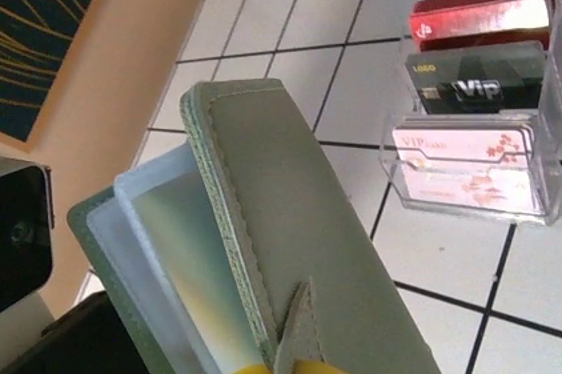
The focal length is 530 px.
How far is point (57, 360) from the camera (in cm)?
16.9
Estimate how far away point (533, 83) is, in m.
0.298
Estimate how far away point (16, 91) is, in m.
0.675
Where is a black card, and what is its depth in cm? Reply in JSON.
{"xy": [494, 79], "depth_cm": 31.1}
